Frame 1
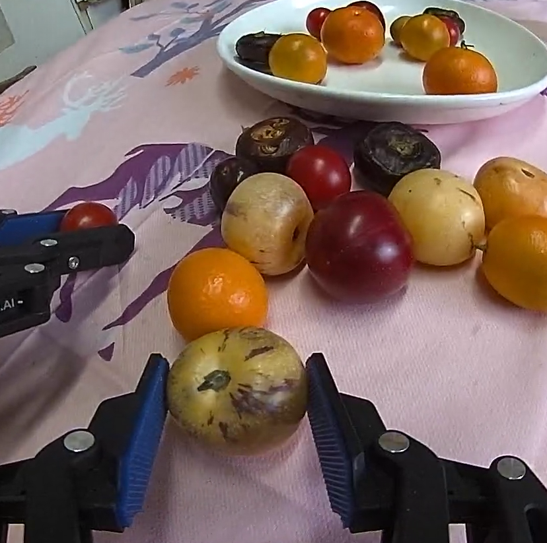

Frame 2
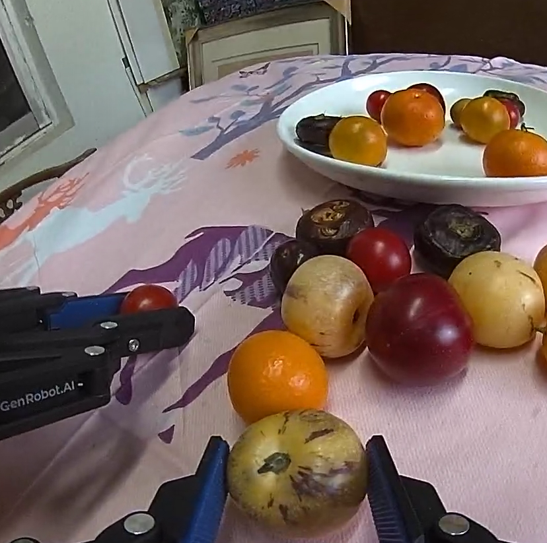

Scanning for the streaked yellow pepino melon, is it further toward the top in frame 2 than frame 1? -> no
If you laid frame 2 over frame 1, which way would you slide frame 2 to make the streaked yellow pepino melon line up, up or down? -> up
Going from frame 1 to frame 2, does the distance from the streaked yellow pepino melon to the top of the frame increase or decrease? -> increase
